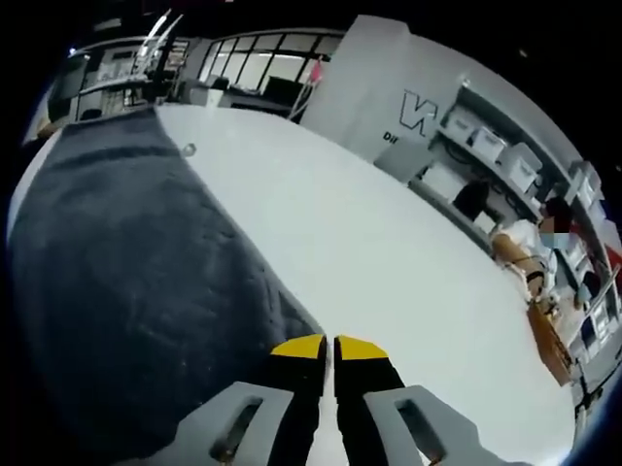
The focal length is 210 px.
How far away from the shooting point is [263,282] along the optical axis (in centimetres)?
15.1

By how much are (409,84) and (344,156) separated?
86.03 inches

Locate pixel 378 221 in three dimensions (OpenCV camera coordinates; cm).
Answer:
(10.0, -3.6, 35.3)

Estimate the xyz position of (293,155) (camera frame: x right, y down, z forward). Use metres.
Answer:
(-0.065, -0.204, 0.454)

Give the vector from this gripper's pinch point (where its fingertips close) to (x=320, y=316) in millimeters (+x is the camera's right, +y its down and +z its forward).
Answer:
(-12, 3, 27)

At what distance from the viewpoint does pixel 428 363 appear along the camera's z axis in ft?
0.507

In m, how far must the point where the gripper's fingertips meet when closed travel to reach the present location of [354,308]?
0.053

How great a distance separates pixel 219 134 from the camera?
1.291ft

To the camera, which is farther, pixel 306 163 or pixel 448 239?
pixel 448 239

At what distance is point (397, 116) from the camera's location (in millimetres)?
2045

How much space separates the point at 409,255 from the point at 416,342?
0.525 feet

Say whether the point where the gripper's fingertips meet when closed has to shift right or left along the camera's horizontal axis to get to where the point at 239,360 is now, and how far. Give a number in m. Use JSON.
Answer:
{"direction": "left", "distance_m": 0.060}

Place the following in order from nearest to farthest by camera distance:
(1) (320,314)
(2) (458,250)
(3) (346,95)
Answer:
(1) (320,314)
(2) (458,250)
(3) (346,95)

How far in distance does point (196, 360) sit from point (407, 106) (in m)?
2.752

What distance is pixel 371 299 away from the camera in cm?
19.5

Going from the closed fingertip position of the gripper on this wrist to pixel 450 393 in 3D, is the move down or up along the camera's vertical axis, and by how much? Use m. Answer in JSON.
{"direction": "down", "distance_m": 0.092}

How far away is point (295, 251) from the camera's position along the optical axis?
20.2 cm

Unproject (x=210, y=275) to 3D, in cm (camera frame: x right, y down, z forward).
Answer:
(-8.2, 2.4, 13.6)

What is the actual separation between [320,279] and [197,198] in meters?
0.156

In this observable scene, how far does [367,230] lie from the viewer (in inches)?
12.06

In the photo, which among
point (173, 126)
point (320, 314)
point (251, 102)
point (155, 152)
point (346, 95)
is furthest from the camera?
point (346, 95)

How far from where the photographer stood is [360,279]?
0.212 metres

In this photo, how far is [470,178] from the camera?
181.9cm

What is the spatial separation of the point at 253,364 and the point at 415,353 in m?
0.144

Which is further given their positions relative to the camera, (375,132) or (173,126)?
(375,132)

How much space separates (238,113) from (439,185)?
6.168ft

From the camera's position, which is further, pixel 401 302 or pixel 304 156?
pixel 304 156
